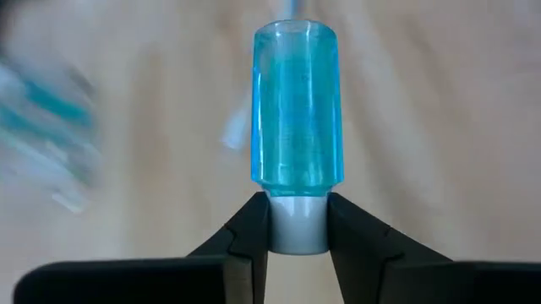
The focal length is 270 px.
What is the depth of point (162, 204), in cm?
25.8
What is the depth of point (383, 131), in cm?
21.8
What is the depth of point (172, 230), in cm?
24.5
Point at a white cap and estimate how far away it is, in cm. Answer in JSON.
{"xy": [297, 211], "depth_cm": 9.3}
